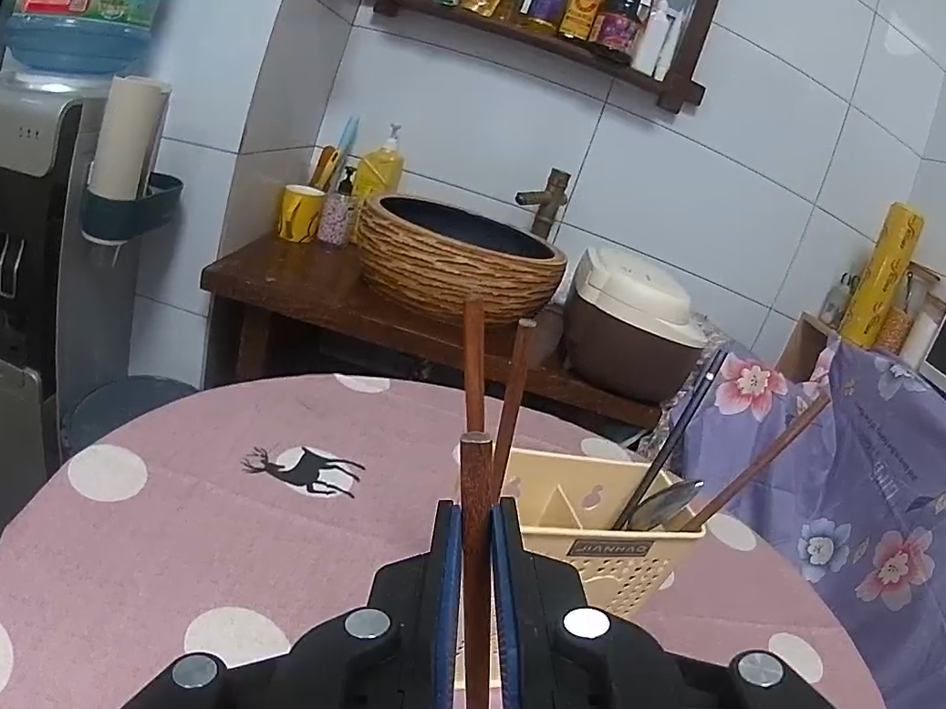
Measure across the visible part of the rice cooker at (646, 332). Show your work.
Physical size ≈ 23.1 cm
Opposite edges: (567, 301), (700, 354)
Size in the image = √((700 − 567)² + (354 − 301)²) = 143 px
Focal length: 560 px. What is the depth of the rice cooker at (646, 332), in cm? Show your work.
Distance = focal length × physical size ÷ size in the image = 560 × 23.1 ÷ 143 = 90.5 cm
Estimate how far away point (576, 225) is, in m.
1.252
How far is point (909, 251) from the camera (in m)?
1.003
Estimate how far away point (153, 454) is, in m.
0.425
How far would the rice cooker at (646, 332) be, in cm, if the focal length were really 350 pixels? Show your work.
Distance = focal length × physical size ÷ size in the image = 350 × 23.1 ÷ 143 = 56.5 cm
